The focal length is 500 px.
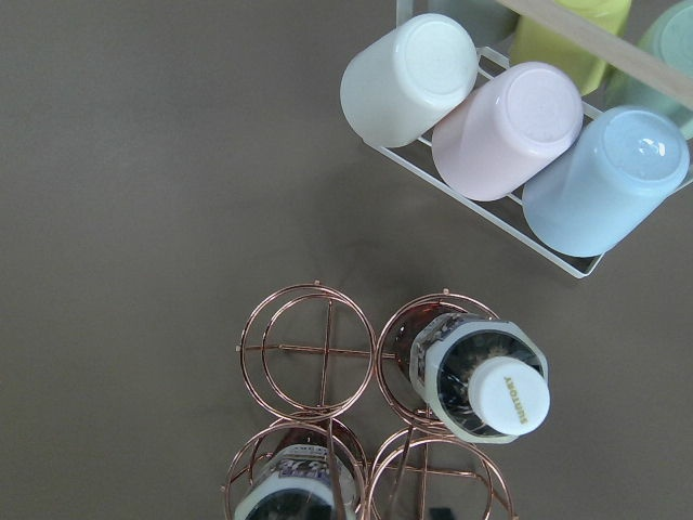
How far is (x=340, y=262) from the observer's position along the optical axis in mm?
448

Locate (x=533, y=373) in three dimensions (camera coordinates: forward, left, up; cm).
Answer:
(24.4, -9.0, -5.3)

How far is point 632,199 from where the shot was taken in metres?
0.281

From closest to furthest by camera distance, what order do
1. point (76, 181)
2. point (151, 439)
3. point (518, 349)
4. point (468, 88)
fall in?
point (518, 349) < point (468, 88) < point (151, 439) < point (76, 181)

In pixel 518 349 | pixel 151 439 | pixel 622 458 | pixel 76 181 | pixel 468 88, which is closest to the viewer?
pixel 518 349

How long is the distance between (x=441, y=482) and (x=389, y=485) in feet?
0.142

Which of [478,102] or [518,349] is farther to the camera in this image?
[478,102]

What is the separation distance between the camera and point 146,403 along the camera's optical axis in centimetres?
45.3

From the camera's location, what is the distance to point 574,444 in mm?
412

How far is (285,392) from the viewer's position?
441 millimetres

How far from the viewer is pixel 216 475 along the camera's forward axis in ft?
1.443

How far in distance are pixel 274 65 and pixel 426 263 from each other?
0.234 metres

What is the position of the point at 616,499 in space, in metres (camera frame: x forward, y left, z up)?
(0.404, -0.217, -0.191)

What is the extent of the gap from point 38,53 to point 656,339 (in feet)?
2.072

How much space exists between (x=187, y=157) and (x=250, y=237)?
99mm

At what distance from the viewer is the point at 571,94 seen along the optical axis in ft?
0.922

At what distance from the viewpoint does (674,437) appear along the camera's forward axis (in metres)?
0.404

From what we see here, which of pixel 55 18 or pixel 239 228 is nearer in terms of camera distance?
pixel 239 228

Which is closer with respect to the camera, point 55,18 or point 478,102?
point 478,102

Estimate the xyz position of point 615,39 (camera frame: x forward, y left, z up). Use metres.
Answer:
(0.260, -0.139, 0.116)

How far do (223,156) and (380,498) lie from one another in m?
0.333

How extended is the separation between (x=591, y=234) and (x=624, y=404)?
179 millimetres

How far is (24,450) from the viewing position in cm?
45.9
